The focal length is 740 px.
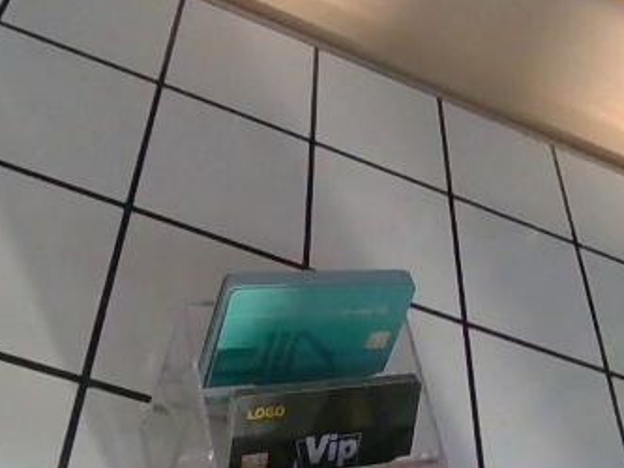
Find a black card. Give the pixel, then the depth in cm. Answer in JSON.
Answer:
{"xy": [325, 440], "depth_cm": 28.6}

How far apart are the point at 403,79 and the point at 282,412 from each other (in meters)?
0.345

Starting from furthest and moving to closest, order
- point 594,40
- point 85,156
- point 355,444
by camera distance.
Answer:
point 594,40 > point 85,156 > point 355,444

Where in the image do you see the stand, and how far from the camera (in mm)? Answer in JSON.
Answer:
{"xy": [177, 457], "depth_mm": 270}

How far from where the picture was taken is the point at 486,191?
518 mm

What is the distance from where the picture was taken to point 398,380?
30.2cm

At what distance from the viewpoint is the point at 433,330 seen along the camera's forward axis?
0.416 metres

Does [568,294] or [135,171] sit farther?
[568,294]

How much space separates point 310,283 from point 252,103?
20.6cm

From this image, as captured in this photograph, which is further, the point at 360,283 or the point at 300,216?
the point at 300,216

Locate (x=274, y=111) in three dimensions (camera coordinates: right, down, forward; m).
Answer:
(-0.024, -0.076, 0.466)

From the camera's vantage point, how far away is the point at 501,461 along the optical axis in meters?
0.383

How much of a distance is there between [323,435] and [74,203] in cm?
16.6

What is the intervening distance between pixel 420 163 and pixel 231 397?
0.279m

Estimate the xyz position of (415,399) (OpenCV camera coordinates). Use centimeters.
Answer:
(4.1, 6.7, 30.7)

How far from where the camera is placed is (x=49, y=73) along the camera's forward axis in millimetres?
396

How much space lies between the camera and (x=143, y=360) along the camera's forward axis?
1.050 ft

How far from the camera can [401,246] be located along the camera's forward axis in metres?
0.446

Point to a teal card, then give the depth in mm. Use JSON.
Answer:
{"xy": [306, 332], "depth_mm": 294}

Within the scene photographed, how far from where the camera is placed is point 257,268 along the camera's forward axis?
15.06 inches
